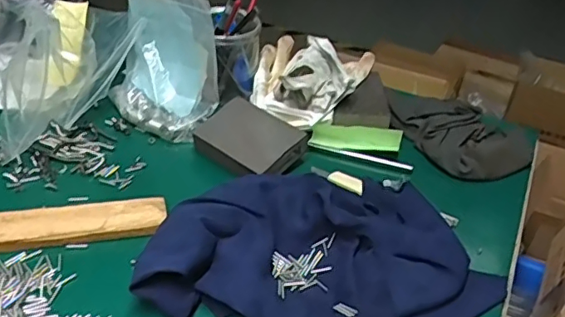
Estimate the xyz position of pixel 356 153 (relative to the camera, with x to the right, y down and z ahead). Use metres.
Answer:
(0.078, -0.006, 0.581)

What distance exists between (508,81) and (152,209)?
199.3 cm

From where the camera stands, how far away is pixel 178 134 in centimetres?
58.4

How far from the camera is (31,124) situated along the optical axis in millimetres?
542

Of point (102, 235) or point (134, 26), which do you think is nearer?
point (102, 235)

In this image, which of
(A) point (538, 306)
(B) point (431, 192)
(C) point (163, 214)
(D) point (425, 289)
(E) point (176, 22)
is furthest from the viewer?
(A) point (538, 306)

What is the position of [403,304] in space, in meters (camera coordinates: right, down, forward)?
(0.091, 0.110, 0.414)

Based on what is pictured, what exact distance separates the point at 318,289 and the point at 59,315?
0.195m

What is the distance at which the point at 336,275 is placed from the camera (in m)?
0.436

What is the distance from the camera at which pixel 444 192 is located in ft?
1.767

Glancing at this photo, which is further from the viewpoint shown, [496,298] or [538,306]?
[538,306]

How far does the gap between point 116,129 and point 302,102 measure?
20.4 cm

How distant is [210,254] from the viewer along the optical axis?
43.1 cm

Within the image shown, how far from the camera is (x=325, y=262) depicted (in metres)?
0.452

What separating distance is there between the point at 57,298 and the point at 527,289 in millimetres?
638

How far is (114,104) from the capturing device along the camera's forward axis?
2.050ft

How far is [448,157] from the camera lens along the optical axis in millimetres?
583

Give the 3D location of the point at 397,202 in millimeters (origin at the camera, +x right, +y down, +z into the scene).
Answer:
(108, 41, 518)

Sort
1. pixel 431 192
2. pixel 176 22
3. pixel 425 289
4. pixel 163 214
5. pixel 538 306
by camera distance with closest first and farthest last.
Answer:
pixel 425 289 → pixel 163 214 → pixel 431 192 → pixel 176 22 → pixel 538 306

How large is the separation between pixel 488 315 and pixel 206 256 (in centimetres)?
22.1

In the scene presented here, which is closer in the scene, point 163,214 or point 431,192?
point 163,214

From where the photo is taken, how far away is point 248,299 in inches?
15.95

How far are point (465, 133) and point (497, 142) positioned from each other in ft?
0.137
